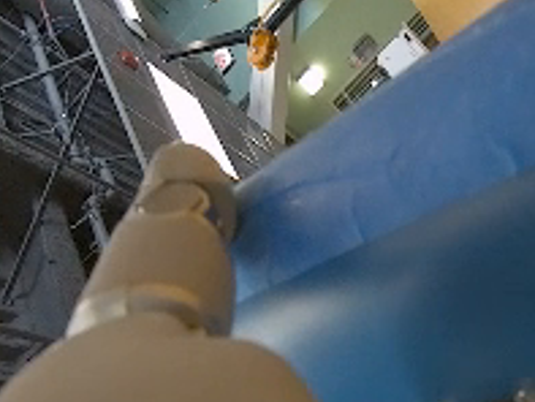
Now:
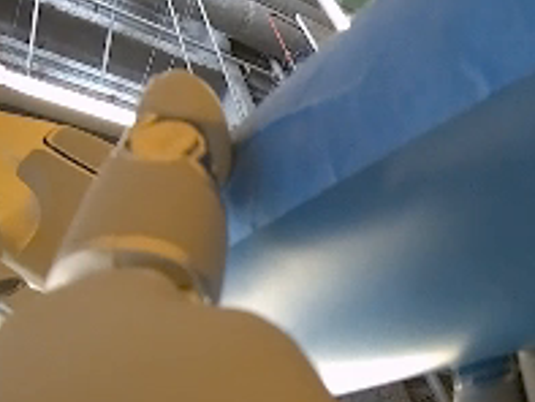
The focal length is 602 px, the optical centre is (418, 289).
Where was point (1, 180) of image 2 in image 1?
out of view
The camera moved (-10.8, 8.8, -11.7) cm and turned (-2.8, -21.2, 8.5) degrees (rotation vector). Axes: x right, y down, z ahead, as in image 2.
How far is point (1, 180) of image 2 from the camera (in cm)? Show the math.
In image 1: out of view, so can't triangulate
Depth by eye: about 28.8 cm
